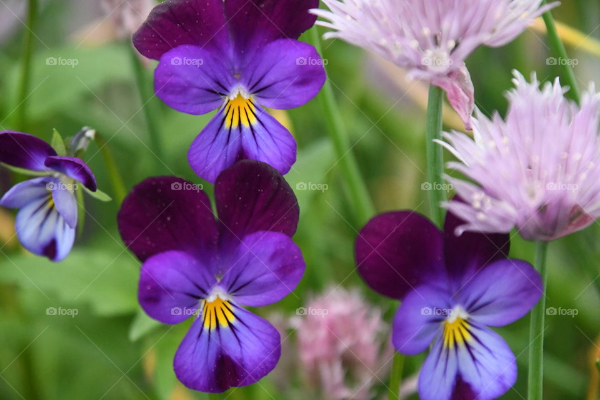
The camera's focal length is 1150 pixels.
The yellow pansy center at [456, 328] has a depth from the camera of 13 centimeters.
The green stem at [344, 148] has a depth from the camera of 17 centimeters.
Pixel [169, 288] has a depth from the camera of 12 centimeters.
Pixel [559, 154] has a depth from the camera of 12 centimeters.
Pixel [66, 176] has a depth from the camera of 14 centimeters.
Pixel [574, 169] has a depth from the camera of 12 centimeters.
